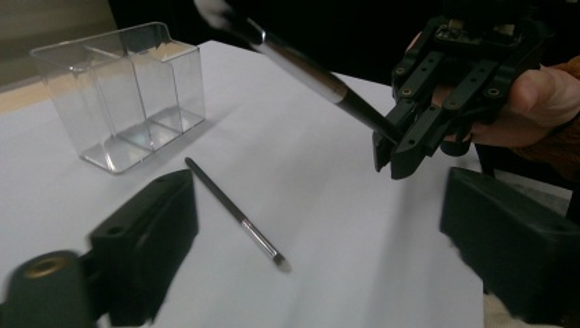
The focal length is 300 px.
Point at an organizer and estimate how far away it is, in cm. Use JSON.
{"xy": [122, 75], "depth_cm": 23.7}
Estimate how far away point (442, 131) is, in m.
0.163
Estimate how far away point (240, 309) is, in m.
0.189
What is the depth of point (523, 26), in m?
0.177
